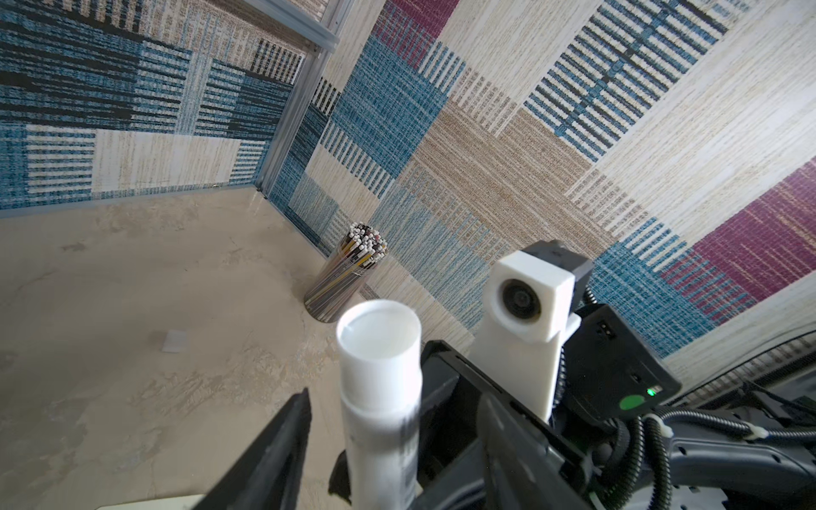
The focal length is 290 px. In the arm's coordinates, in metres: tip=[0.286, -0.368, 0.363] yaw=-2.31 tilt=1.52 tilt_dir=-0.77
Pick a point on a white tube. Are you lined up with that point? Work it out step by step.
White tube: pixel (389, 376)
Spot straight below the gripper: (389, 411)
Gap right in the image ≈ -0.014 m
Gap up in the image ≈ -0.007 m, after correcting for the viewing angle (in raw pixels, the point is above the landing spot)
Image right, in the arm's axes = (cos(yaw), sin(yaw)) = (cos(-2.31), sin(-2.31)) = (-0.674, -0.739)
Image up, in the arm's axes = (-sin(yaw), cos(yaw)) = (0.739, -0.674)
Move = gap right × image right + gap up × image up = -0.014 × (-0.674, -0.739) + (-0.007) × (0.739, -0.674) = (0.004, 0.015) m
Target = tip + move = (0.286, -0.368) + (0.004, 0.015) = (0.290, -0.353) m
Length of the move = √(0.004² + 0.015²) = 0.016 m
Lined up (within 0.02 m)? 0.016 < 0.02, so yes
